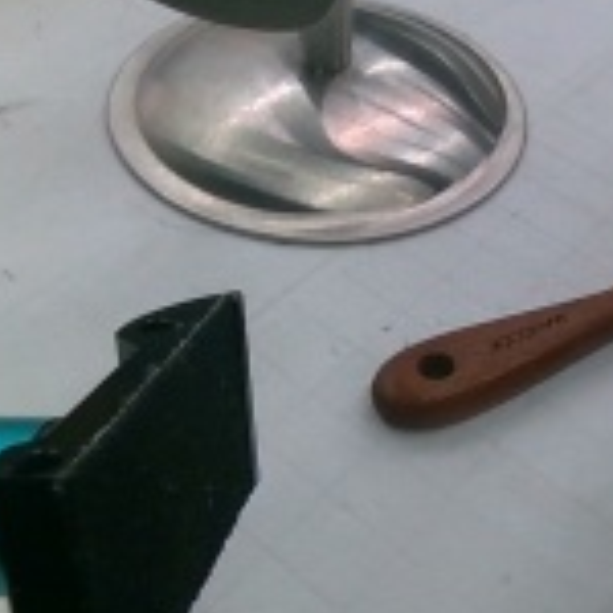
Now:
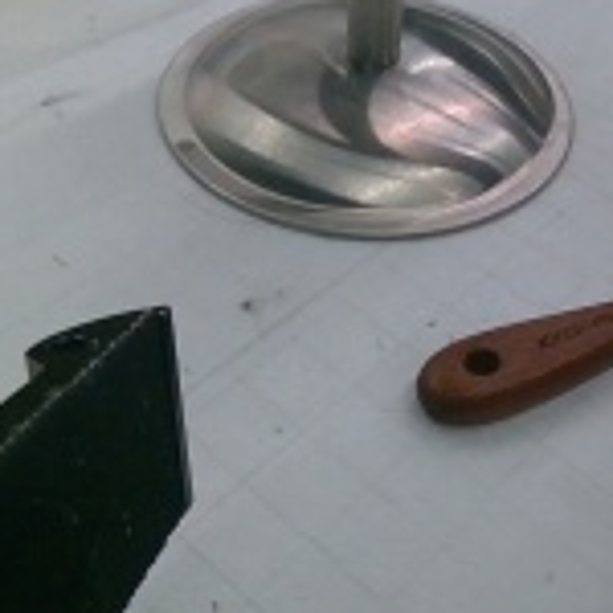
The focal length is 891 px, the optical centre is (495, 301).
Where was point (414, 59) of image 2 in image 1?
[366, 62]
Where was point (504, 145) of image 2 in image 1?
[459, 146]
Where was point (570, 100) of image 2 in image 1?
[523, 100]
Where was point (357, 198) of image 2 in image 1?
[311, 203]
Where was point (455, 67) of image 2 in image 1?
[408, 69]
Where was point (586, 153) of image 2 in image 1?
[540, 153]
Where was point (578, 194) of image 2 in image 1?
[532, 195]
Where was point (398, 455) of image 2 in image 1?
[354, 461]
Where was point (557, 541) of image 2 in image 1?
[514, 542]
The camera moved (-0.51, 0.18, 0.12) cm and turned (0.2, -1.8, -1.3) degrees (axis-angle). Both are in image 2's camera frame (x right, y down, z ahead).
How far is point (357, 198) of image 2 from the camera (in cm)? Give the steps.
In image 1: (311, 203)
Lens distortion: small
Corrected for the turn = (311, 203) rotated by (-0.2, 1.8, 1.3) degrees = (342, 203)
Parallax in x = 342 - 357 = -15 px
Pixels from centre = 342 - 495 = -153 px
Depth = (focal length * move right - pixels from centre * move ahead) / parallax = (891 * (-0.51) - (-153) * 0.12) / (-15) = (-454.41 - (-18.36)) / (-15) = -436.05 / (-15) = 29.1 cm
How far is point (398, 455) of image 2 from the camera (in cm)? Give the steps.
In image 1: (354, 461)
Lens distortion: small
Corrected for the turn = (354, 461) rotated by (-0.2, 1.8, 1.3) degrees = (379, 461)
Parallax in x = 379 - 398 = -19 px
Pixels from centre = 379 - 495 = -116 px
Depth = (focal length * move right - pixels from centre * move ahead) / parallax = (891 * (-0.51) - (-116) * 0.12) / (-19) = (-454.41 - (-13.92)) / (-19) = -440.49 / (-19) = 23.2 cm
